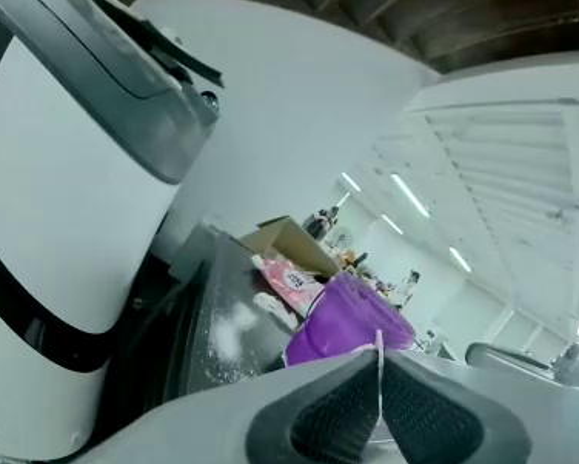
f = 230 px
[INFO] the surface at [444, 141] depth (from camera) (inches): 84.0
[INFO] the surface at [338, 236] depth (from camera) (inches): 273.6
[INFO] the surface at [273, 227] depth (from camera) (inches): 44.8
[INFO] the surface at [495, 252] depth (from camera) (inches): 117.6
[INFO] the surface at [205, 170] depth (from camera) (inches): 57.0
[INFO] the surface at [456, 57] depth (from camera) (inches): 45.2
